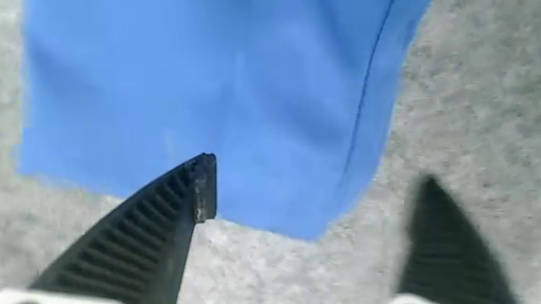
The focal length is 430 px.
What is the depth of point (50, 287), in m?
0.08
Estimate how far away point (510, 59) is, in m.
0.18
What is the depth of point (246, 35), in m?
0.18
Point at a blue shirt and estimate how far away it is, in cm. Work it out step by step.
Position in the image: (219, 30)
Edge pixels: (24, 45), (404, 54)
Span in the image = √((404 − 24)² + (54 − 45)²) = 380 px
Physical span ≈ 16.2 cm
Distance = focal length × physical span / span in the image = 430 × 16.2 / 380 = 18.3 cm
